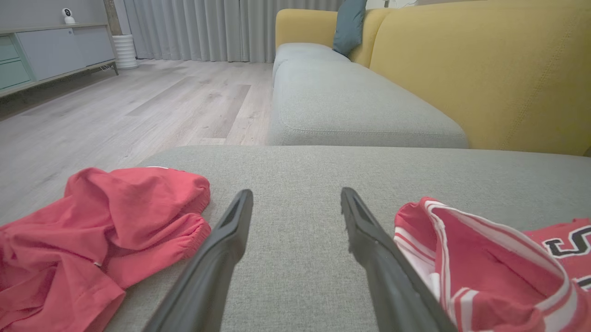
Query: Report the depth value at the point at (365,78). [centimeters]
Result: about 98.6 cm
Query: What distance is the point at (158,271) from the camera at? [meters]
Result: about 0.183 m
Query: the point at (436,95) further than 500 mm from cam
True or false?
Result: true
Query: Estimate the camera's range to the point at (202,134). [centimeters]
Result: about 126.2 cm
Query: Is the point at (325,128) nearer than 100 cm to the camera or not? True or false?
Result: true
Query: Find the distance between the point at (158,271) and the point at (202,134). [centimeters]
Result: about 119.5 cm
